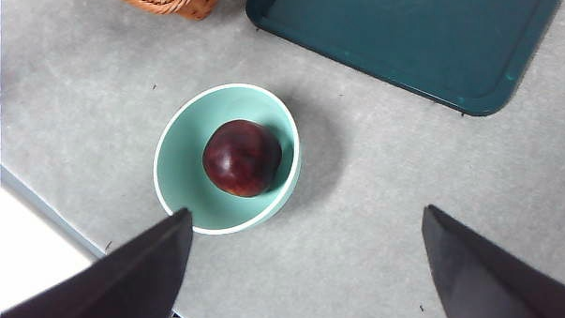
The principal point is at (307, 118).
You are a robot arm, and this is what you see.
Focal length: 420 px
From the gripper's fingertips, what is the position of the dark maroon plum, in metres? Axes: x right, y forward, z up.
-0.051, 0.199, 0.004
